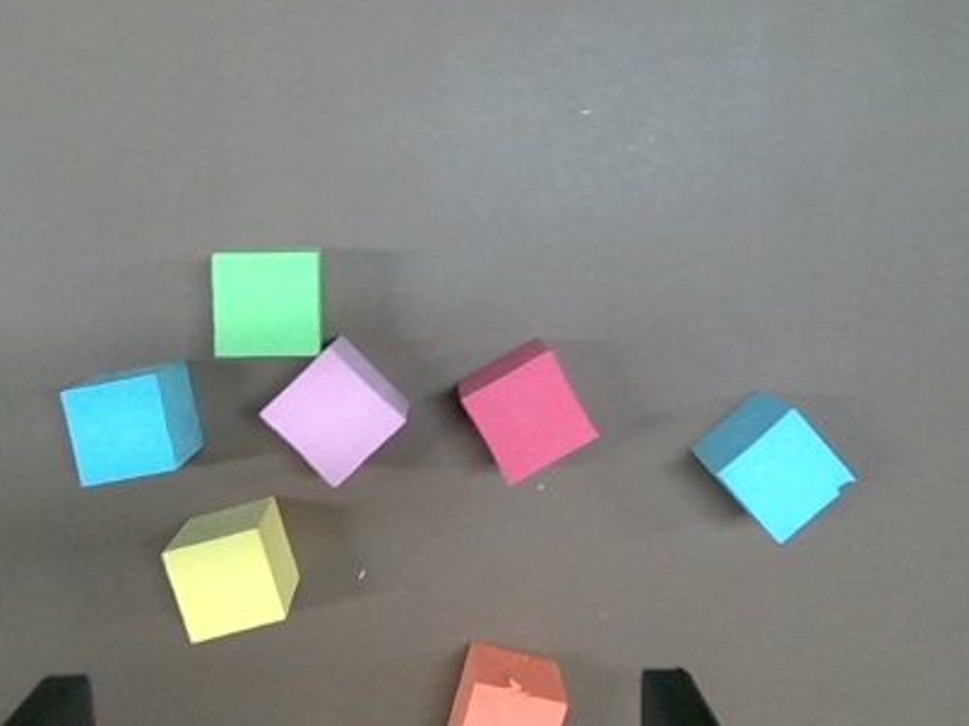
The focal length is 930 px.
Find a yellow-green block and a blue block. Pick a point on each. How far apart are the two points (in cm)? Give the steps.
Yellow-green block: pixel (229, 563), depth ≈ 54.9 cm
Blue block: pixel (133, 424), depth ≈ 53.8 cm
Gap in the image plane ≈ 9.9 cm
Depth gap = 54.9 - 53.8 = 1.1 cm
Straight-line distance = sqrt(gap in the image plane^2 + depth gap^2) = sqrt(9.9^2 + 1.1^2) = 10.0 cm
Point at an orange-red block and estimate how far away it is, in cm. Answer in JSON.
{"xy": [508, 707], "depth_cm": 56.7}
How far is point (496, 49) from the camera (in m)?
0.57
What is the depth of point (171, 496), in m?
0.61
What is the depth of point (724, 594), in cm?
61.6
